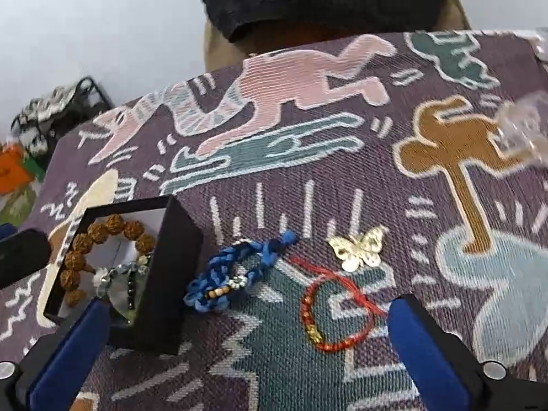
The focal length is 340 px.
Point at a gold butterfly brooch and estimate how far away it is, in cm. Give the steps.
Pixel: (357, 251)
Opposite edges: (336, 256), (382, 245)
Apparent size = √((382 − 336)² + (256 − 245)²) = 47 px
True size ≈ 3.6 cm
Distance = focal length × true size / apparent size = 340 × 3.6 / 47 = 26.0 cm
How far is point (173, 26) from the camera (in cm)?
153.2
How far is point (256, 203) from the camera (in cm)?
31.5
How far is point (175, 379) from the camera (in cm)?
22.7
